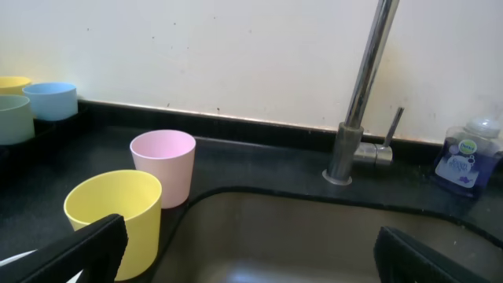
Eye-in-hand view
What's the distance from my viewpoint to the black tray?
About 43 cm
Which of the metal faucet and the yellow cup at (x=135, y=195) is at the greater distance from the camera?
The metal faucet
